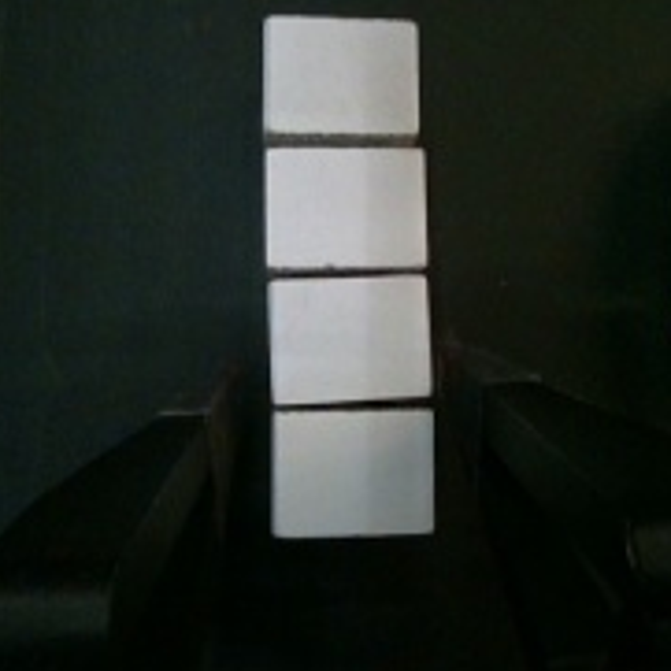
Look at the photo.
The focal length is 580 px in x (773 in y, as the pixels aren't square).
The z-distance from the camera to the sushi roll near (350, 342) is 0.137 meters.
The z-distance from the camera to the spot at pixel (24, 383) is 0.159 meters.
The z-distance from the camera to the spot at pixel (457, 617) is 0.168 meters.
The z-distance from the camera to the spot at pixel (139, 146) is 0.162 meters.
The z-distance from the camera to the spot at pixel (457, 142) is 0.169 meters.
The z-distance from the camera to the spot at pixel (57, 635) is 0.070 meters.
